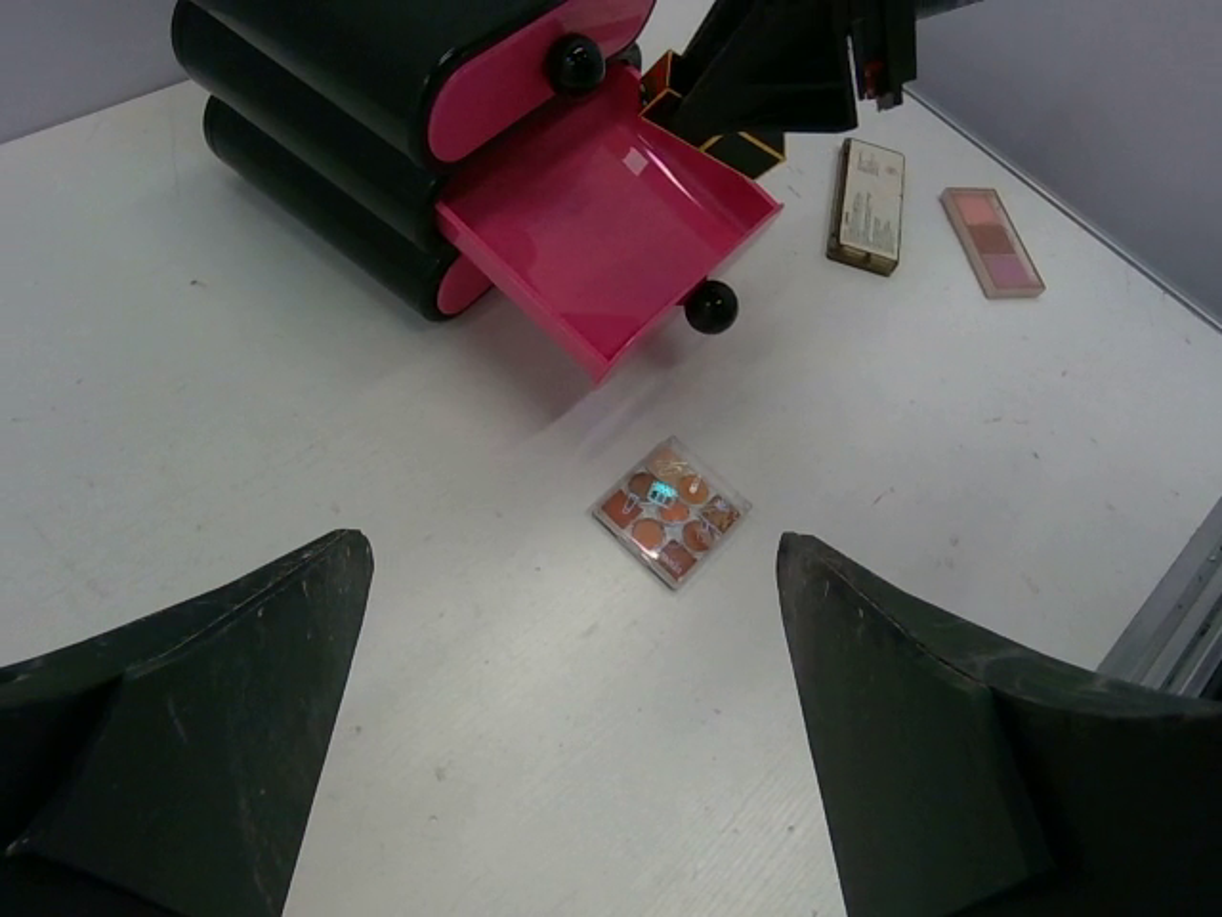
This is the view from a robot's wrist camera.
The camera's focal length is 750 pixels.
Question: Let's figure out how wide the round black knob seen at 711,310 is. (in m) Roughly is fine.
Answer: 0.03 m

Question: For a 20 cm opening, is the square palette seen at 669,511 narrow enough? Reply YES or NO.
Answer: YES

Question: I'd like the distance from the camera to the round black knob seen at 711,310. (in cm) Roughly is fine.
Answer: 42 cm

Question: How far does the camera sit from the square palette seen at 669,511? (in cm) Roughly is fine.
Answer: 44 cm

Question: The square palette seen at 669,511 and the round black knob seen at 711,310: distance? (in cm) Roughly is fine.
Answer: 12 cm

